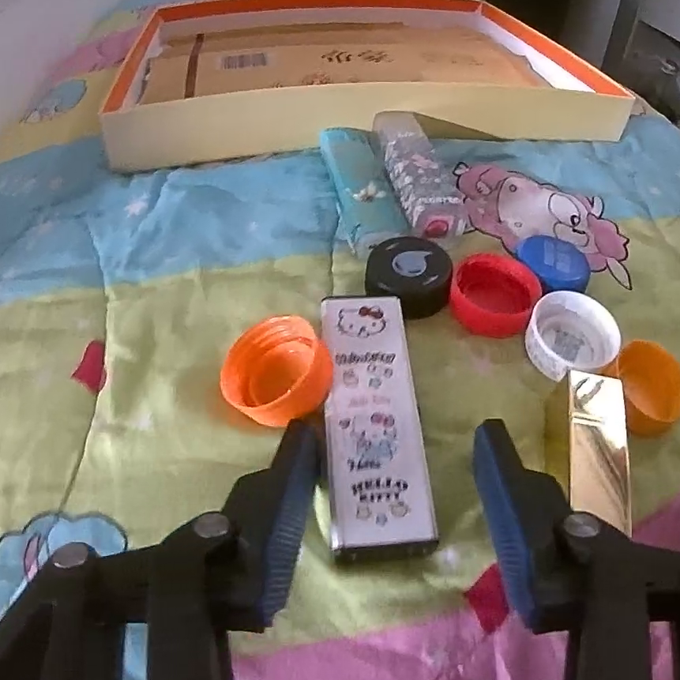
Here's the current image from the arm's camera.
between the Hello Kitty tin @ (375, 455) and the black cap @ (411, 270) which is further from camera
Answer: black cap
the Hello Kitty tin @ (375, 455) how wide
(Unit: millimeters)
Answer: 24
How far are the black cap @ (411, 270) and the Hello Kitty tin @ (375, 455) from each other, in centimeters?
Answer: 6.6
